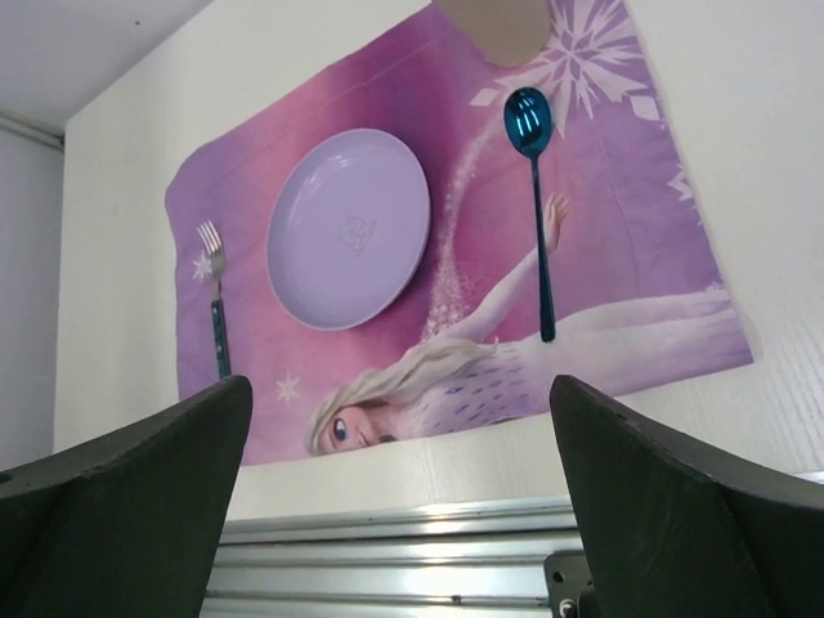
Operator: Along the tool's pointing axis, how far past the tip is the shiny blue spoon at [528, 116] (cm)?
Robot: 30.4 cm
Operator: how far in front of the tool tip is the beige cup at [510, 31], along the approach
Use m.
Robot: 0.351 m
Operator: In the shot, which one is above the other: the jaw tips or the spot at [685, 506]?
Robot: The jaw tips
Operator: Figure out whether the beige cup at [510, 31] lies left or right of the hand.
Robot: Right
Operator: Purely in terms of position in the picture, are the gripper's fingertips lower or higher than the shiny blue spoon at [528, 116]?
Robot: Lower
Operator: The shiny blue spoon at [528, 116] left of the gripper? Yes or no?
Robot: No
